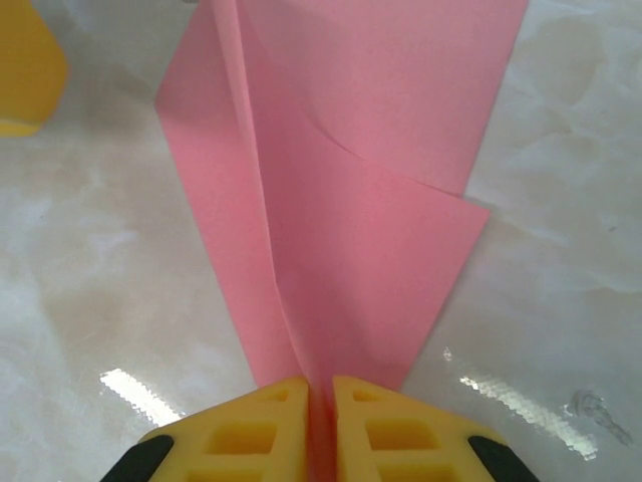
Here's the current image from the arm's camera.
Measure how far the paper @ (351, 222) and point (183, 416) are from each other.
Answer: 6.6 cm.
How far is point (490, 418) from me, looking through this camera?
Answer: 9.1 cm.
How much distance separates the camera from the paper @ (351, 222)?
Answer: 10.2 cm.
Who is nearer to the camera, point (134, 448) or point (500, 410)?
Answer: Point (134, 448).
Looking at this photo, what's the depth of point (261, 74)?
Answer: 11.3 cm.
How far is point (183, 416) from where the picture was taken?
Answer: 10.1 cm.
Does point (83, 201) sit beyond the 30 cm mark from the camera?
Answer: No.
